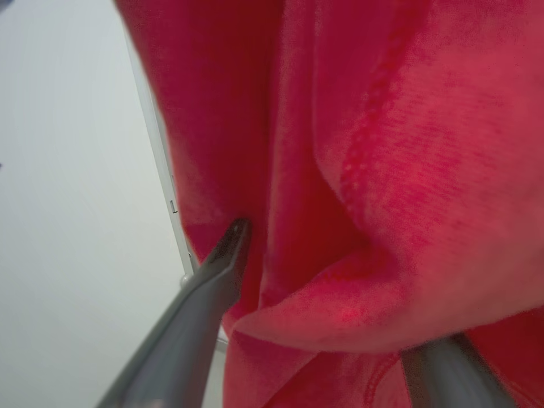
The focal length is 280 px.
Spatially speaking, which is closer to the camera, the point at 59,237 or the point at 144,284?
the point at 59,237

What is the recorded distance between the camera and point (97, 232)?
2.034ft

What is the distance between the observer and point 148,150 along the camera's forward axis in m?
0.73

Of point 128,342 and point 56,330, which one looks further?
point 128,342

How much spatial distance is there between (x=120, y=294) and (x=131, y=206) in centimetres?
20.7

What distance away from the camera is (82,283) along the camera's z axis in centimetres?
59.1

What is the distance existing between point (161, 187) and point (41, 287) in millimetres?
330

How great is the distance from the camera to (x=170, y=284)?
2.528ft

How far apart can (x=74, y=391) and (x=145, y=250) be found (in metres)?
0.33

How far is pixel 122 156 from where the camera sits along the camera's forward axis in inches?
26.53

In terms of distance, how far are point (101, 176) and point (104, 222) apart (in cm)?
10.1

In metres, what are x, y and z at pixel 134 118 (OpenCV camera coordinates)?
(-0.314, -0.195, 0.675)

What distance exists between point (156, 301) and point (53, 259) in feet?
0.86

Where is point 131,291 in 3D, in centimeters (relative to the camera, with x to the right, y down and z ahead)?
(-33.8, 21.2, 67.9)

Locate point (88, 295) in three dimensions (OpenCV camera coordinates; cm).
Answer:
(-39.0, 19.5, 59.9)

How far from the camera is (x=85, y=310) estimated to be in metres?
0.59

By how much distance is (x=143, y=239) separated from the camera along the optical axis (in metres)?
0.70

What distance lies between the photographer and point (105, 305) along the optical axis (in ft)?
2.06

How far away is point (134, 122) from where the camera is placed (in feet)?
2.25

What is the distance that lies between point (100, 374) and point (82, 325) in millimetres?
129
